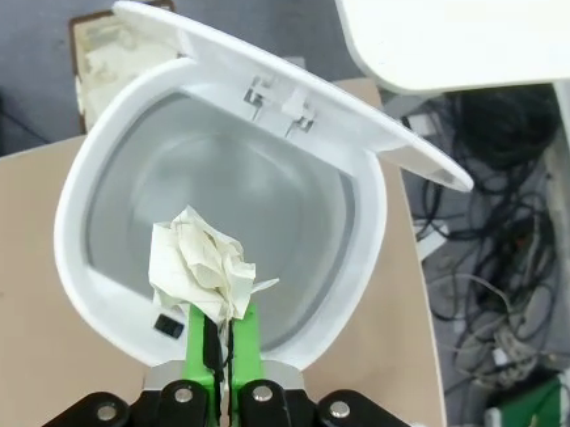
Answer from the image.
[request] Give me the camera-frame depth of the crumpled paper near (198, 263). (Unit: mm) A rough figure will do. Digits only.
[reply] 132
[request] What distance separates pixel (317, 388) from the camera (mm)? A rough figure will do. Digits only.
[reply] 333
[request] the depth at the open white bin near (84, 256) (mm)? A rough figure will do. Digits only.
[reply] 189
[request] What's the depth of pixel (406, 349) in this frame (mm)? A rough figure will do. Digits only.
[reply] 345
